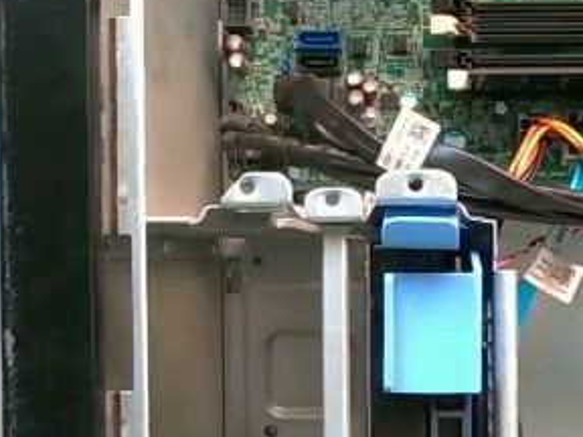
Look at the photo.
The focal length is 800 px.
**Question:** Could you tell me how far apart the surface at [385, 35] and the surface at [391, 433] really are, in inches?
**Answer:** 7.2 inches or so.

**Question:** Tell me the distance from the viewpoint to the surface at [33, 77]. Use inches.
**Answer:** Somewhere near 6.6 inches.

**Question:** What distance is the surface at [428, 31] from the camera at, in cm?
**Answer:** About 31.0 centimetres from the camera.

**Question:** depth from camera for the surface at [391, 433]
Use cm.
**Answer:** 17.3 centimetres, roughly.

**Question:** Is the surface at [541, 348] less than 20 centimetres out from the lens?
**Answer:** no

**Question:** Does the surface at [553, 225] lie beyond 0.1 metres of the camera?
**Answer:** yes

